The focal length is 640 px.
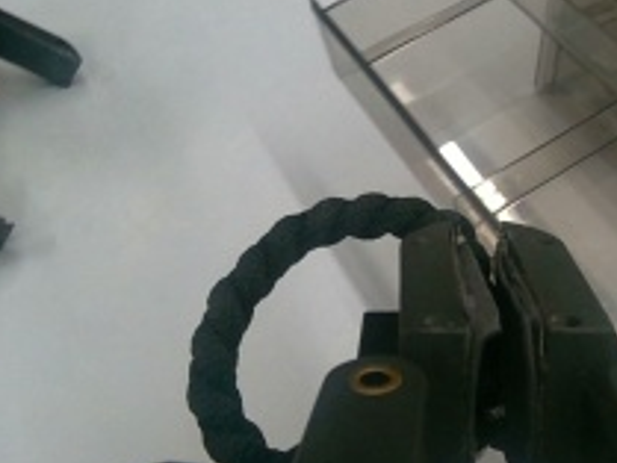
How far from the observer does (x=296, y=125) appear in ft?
0.961

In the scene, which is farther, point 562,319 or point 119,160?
point 119,160

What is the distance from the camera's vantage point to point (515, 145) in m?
0.261

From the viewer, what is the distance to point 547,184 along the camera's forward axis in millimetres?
247

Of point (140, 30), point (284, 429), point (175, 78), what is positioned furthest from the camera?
point (140, 30)

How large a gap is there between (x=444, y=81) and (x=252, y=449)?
9.14 inches

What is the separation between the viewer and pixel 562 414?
0.238 feet

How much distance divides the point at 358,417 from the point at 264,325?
0.175 meters

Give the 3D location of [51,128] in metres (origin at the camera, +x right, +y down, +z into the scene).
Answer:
(-0.117, -0.048, 0.323)

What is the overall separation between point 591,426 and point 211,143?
0.248 m

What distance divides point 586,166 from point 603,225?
3.0 cm

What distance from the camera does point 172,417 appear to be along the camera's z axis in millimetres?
228

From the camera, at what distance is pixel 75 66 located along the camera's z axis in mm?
328

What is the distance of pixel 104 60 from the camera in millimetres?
344

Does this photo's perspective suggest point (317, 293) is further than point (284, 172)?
No

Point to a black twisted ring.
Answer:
(240,317)

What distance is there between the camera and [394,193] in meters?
0.261

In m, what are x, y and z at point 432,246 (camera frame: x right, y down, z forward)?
(0.020, 0.002, 0.101)
